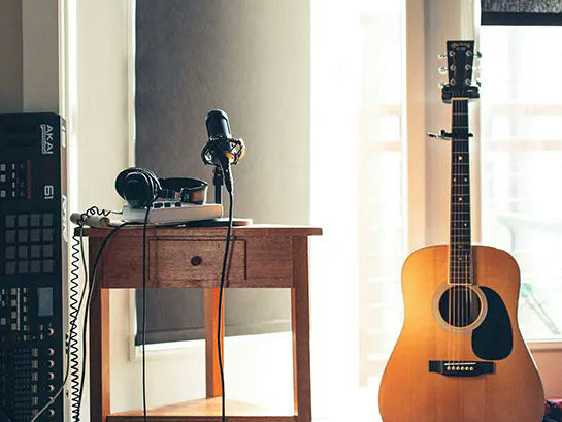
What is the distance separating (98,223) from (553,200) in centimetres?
162

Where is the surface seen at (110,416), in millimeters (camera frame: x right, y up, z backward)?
(-431, -522, -2295)

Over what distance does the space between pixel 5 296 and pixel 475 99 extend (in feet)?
4.69

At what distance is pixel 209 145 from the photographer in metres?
2.30

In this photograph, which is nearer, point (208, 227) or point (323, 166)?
point (208, 227)

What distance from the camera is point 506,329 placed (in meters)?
2.37

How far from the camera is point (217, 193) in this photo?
275 centimetres

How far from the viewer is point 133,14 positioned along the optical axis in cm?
285

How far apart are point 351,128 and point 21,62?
126 cm

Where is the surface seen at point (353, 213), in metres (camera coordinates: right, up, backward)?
(0.28, -0.01, -3.44)

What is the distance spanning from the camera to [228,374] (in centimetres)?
289

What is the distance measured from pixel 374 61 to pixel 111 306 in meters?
1.39

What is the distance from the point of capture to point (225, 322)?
9.58 feet

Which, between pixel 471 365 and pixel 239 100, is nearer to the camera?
pixel 471 365

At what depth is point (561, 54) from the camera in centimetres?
300

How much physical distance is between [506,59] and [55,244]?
1625 mm

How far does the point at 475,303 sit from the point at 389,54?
50.5 inches

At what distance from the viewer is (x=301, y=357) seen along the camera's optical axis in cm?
227

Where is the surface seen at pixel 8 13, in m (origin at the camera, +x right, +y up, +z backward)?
(-0.76, 0.55, -2.51)

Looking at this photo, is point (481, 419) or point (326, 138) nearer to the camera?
point (481, 419)

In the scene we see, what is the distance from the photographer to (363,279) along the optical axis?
11.6ft
